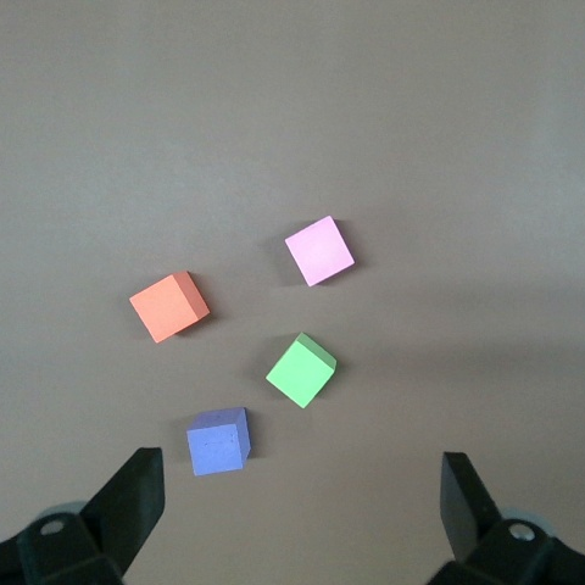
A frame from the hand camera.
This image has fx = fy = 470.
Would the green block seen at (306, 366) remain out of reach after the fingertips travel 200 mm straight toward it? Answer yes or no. yes
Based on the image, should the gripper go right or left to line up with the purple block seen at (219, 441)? left
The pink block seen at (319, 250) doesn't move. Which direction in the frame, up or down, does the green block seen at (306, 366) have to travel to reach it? up
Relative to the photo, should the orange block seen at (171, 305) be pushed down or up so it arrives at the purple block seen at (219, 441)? down
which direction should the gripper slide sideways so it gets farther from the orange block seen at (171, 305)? right
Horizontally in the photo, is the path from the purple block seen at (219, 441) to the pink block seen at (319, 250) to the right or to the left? right
